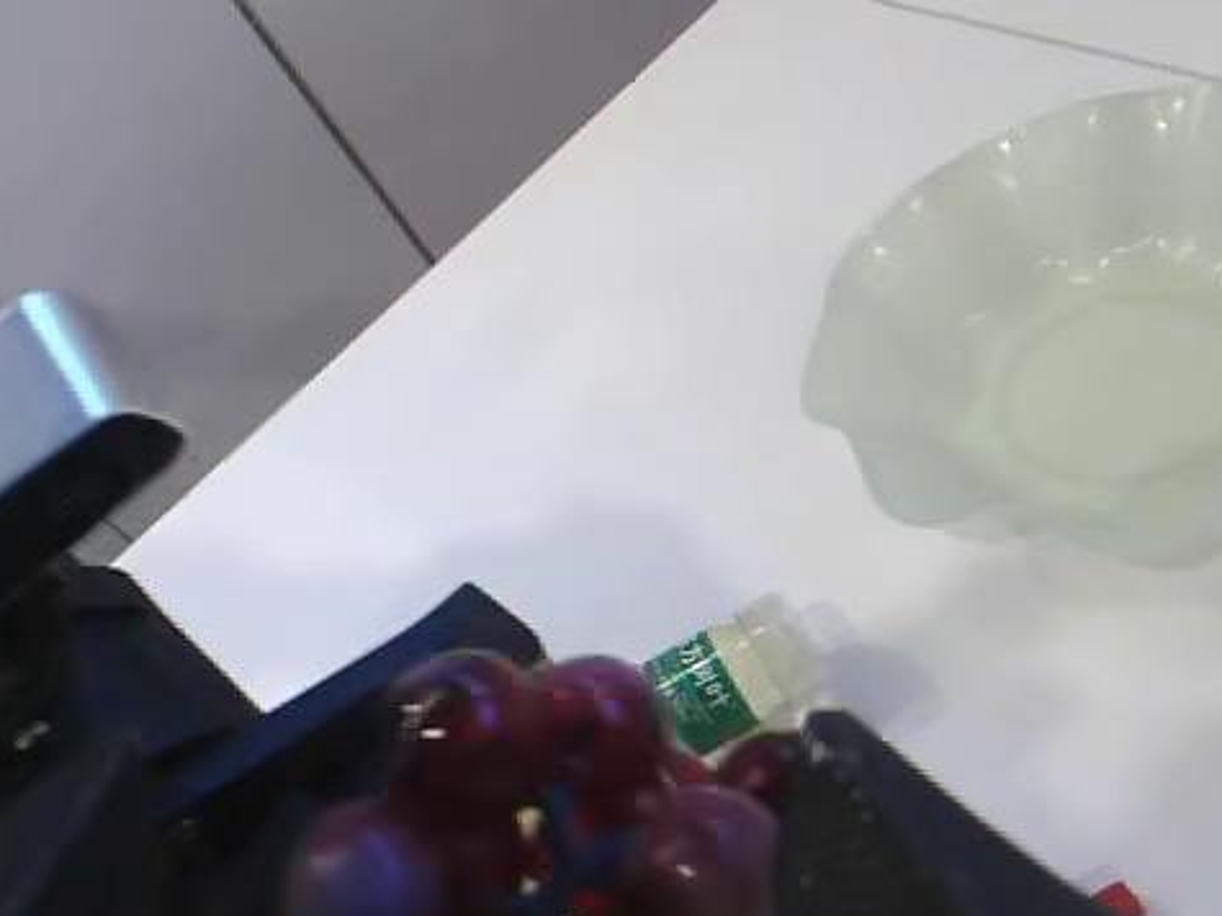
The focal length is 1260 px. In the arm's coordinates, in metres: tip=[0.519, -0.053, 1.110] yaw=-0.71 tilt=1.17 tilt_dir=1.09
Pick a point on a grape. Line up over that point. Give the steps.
Grape: at (523, 868)
Where the gripper would land: (589, 863)
Gap right in the image: about -0.007 m
Gap up in the image: about 0.001 m
Image right, in the arm's axes = (cos(yaw), sin(yaw)) = (cos(-0.71), sin(-0.71)) = (0.758, -0.652)
Image up, in the arm's axes = (-sin(yaw), cos(yaw)) = (0.652, 0.758)
Move = gap right * image right + gap up * image up = -0.007 * (0.758, -0.652) + 0.001 * (0.652, 0.758) = (-0.005, 0.005) m
Target = tip + move = (0.519, -0.053) + (-0.005, 0.005) = (0.514, -0.048) m
Distance to move = sqrt((-0.005)^2 + 0.005^2) = 0.007 m
Already lined up (within 0.02 m)? 0.007 < 0.02, so yes
